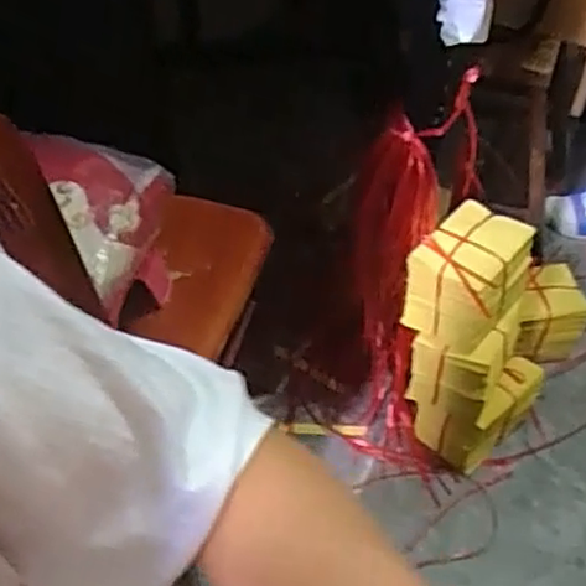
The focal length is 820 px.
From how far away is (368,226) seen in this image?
1.161m

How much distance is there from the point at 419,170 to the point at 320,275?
0.956 m

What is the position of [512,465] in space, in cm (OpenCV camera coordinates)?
(35.3, 27.5, 132.1)

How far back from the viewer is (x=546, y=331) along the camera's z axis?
4.481ft

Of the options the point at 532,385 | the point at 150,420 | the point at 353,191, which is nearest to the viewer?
the point at 150,420

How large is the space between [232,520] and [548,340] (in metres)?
1.152

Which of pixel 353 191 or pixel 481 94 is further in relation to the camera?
pixel 353 191

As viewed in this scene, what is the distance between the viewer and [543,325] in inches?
53.44

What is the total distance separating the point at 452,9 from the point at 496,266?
38.3 centimetres

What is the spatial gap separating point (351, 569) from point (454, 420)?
1.022 metres

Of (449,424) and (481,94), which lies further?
(481,94)

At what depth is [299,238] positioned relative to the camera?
199.3cm

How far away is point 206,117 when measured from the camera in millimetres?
1878

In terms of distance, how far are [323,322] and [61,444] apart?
5.864 ft

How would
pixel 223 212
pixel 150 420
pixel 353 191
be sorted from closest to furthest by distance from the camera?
1. pixel 150 420
2. pixel 223 212
3. pixel 353 191

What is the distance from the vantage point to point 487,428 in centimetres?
125.0

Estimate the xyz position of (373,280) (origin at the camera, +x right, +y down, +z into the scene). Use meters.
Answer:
(0.119, -0.019, 1.198)

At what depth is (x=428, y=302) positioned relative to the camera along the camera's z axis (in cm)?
115.3

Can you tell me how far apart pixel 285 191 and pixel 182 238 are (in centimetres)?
92.7

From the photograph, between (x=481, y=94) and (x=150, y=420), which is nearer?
(x=150, y=420)

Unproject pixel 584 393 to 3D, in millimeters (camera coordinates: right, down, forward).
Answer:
(497, 170, 1394)

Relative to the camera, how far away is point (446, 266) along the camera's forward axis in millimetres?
1117

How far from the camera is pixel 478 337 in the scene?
1.144 metres
